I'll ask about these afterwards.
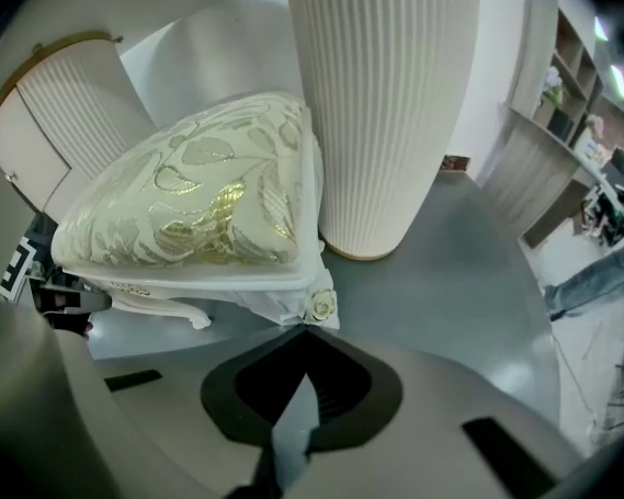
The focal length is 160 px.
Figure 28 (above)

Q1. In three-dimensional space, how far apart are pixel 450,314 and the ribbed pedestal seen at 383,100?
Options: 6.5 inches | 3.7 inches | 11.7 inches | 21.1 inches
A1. 21.1 inches

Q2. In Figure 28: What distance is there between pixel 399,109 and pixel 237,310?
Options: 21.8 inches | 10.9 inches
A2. 21.8 inches

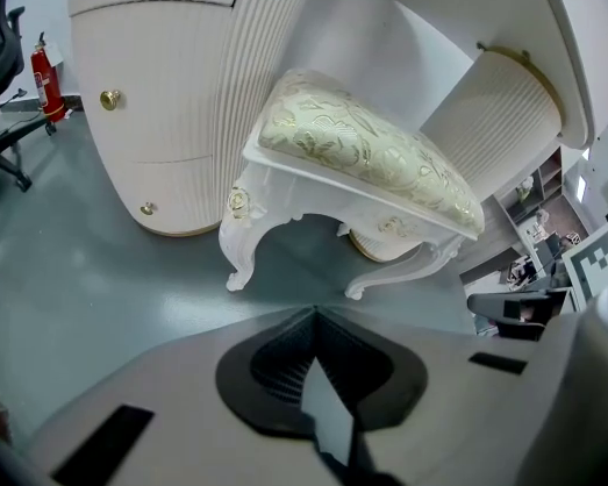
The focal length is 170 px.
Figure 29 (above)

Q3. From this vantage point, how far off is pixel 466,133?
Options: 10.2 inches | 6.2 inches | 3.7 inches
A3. 10.2 inches

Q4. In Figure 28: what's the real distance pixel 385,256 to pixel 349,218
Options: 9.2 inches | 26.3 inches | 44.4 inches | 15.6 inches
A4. 9.2 inches

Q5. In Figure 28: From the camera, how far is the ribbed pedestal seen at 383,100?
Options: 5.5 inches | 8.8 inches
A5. 5.5 inches

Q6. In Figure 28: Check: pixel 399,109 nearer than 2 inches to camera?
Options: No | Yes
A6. No

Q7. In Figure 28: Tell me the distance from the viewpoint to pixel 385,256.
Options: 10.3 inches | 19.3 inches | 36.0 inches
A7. 19.3 inches

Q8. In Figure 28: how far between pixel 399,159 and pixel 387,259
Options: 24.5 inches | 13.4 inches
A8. 13.4 inches

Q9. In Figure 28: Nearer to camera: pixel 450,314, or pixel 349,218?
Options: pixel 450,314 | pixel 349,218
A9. pixel 349,218

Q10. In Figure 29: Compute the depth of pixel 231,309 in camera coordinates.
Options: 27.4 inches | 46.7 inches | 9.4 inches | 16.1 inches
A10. 16.1 inches

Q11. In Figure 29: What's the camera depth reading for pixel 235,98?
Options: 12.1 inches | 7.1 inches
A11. 7.1 inches

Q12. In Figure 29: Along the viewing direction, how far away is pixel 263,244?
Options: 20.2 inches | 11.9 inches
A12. 20.2 inches

